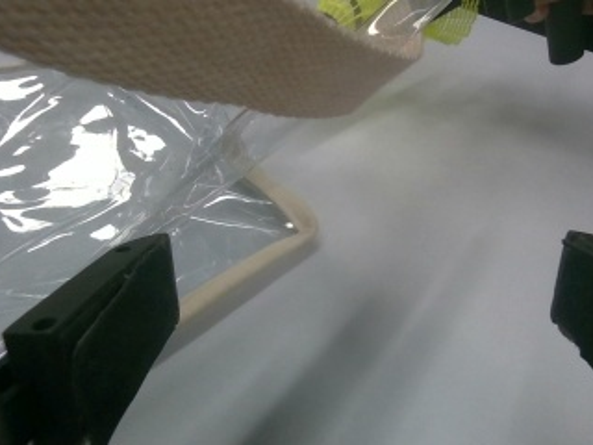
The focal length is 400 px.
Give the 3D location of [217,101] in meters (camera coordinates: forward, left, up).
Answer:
(0.077, 0.015, 0.023)

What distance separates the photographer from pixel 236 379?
0.467 feet

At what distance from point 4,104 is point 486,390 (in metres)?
0.292

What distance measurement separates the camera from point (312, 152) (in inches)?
9.70

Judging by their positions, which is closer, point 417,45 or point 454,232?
point 417,45

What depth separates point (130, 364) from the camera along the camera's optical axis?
2.90 inches

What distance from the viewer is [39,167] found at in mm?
209

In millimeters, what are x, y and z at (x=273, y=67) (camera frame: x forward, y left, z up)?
(75, 4, 29)

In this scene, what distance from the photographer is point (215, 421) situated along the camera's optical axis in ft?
0.433

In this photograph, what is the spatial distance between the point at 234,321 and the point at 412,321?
7.4 centimetres

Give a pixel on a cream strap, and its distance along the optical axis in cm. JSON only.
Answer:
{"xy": [208, 47], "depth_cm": 6.4}

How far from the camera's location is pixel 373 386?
0.146 m

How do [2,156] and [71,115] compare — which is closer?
[2,156]

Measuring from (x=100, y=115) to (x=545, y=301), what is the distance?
264 millimetres

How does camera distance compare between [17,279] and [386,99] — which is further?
[386,99]

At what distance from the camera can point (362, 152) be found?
25.5cm

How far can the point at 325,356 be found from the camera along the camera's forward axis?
5.99 inches

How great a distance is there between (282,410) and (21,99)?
239 mm
